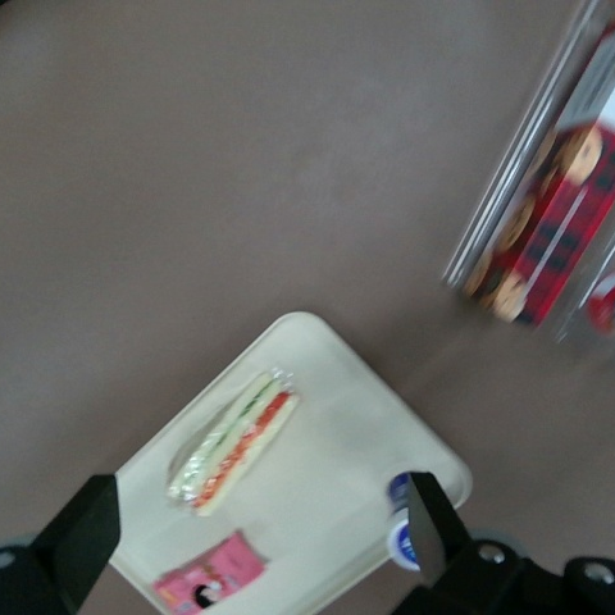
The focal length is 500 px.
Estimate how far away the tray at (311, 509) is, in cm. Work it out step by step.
Real size ≈ 26.8 cm
Opposite edges: (186, 406), (354, 584)
Size in the image = √((354 − 186)² + (584 − 406)²) = 245 px
Depth = focal length × real size ÷ size in the image = 500 × 26.8 ÷ 245 = 54.7 cm
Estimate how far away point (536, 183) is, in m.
0.380
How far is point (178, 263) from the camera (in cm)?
49.8
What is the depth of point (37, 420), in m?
0.552
